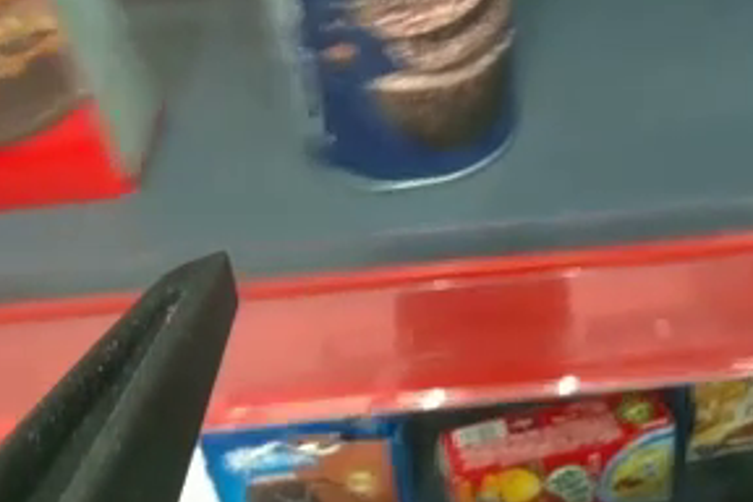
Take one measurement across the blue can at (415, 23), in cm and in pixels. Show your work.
Physical size ≈ 5.2 cm
Edges: (296, 23), (513, 23)
Apparent size = 513 - 296 = 217 px
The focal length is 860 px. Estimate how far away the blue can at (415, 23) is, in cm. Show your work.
Depth = focal length * physical size / apparent size = 860 * 5.2 / 217 = 20.6 cm
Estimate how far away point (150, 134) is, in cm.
24.7
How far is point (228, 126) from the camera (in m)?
0.247
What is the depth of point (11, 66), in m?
0.201
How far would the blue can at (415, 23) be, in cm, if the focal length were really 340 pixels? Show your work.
Depth = focal length * physical size / apparent size = 340 * 5.2 / 217 = 8.1 cm
